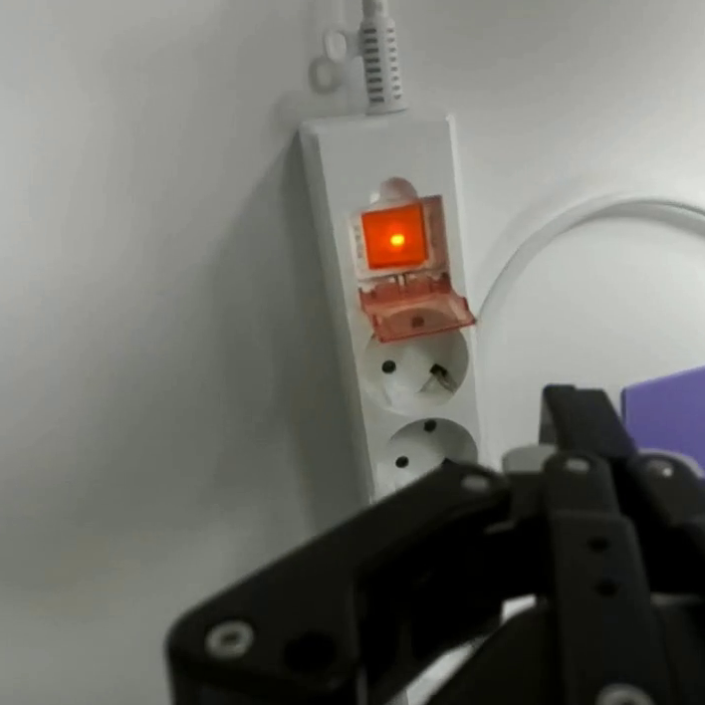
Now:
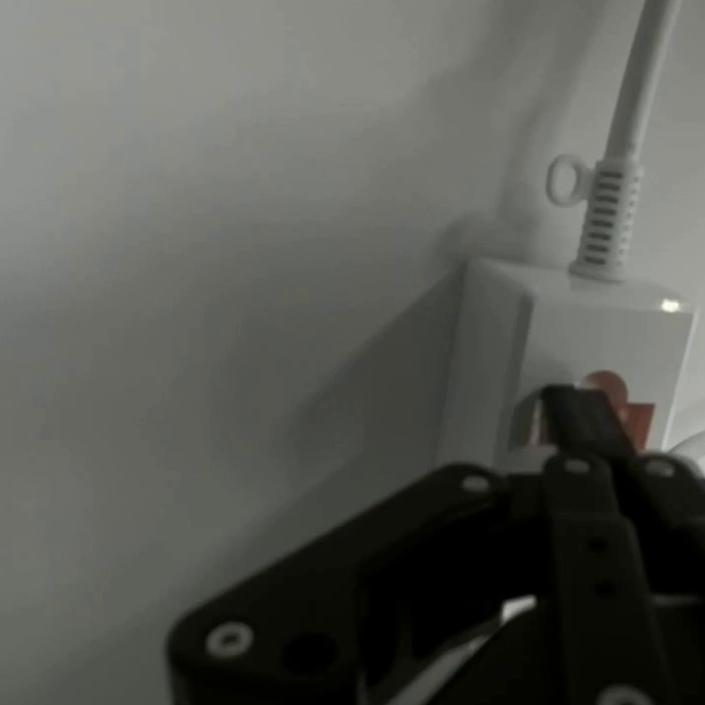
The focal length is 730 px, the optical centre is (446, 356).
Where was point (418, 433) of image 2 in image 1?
[305, 269]
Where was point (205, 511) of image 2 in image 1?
[163, 356]
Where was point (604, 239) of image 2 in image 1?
[378, 81]
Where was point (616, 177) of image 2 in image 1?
[373, 32]
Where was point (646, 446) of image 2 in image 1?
[446, 229]
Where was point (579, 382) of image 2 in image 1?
[378, 193]
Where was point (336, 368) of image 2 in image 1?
[224, 232]
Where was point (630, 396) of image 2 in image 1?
[419, 193]
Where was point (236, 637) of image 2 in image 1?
on the gripper
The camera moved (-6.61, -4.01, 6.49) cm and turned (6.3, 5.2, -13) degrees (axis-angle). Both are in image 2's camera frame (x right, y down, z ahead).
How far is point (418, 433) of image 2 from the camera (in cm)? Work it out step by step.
Same point in image 1: (305, 269)
Lens distortion: small
With the camera's turn undone = (305, 269) rotated by (-6.3, -5.2, 13) degrees = (252, 311)
Parallax in x = 252 - 418 = -166 px
Pixels from centre = 252 - 446 = -194 px
Depth = (focal length · move right - pixels from centre · move ahead) / parallax = (730 · (-6.61) - (-194) · 6.49) / (-166) = (-4825.3 - (-1259.06)) / (-166) = -3566.24 / (-166) = 21.5 cm
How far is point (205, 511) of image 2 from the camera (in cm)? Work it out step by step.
Same point in image 1: (163, 356)
Lens distortion: small
With the camera's turn undone = (163, 356) rotated by (-6.3, -5.2, 13) degrees = (82, 363)
Parallax in y = 363 - 511 = -148 px
Pixels from centre = 363 - 356 = 7 px
Depth = (focal length · move down - pixels from centre · move ahead) / parallax = (730 · (-4.01) - 7 · 6.49) / (-148) = (-2927.3 - 45.43) / (-148) = -2972.73 / (-148) = 20.1 cm
